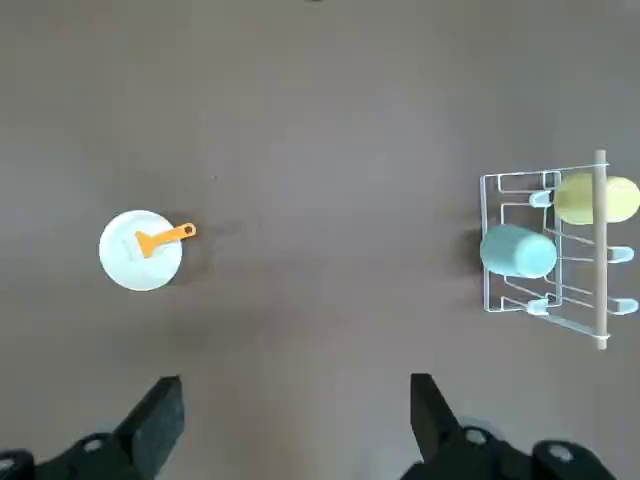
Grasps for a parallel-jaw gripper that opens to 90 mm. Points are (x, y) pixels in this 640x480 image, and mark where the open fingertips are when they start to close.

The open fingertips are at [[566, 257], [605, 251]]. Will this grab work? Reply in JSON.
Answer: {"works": true}

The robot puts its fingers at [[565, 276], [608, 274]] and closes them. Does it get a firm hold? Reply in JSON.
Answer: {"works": true}

